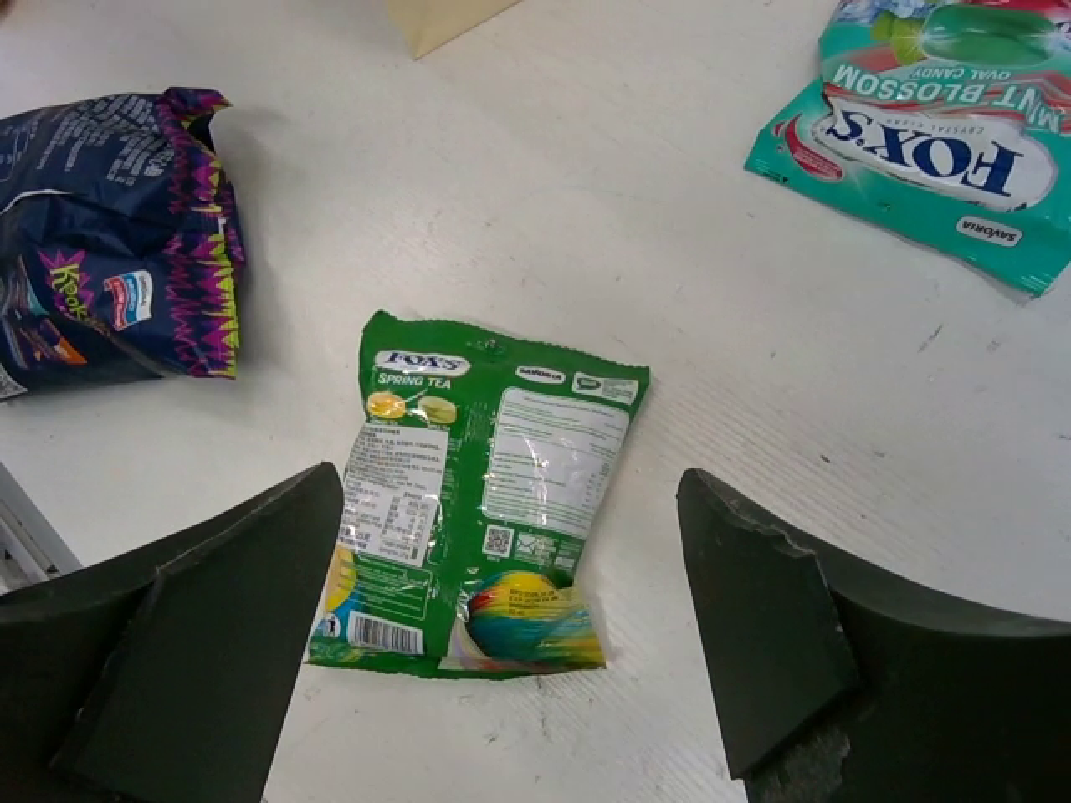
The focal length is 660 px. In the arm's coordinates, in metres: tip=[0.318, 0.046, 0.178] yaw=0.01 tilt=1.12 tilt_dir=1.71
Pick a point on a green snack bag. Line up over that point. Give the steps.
Green snack bag: at (489, 444)
Where the gripper would land: (600, 518)
Gap right in the picture ≈ -0.044 m
Gap up in the picture ≈ 0.029 m
Picture right, in the arm's axes = (cos(yaw), sin(yaw)) = (cos(0.01), sin(0.01)) = (1.000, 0.010)
Picture up, in the arm's axes = (-sin(yaw), cos(yaw)) = (-0.010, 1.000)
Move = gap right × picture right + gap up × picture up = -0.044 × (1.000, 0.010) + 0.029 × (-0.010, 1.000) = (-0.044, 0.029) m
Target = tip + move = (0.318, 0.046) + (-0.044, 0.029) = (0.274, 0.075) m
Distance to move = √((-0.044)² + 0.029²) = 0.053 m
Lined up before moving (within 0.02 m)? 0.053 ≥ 0.02, so no
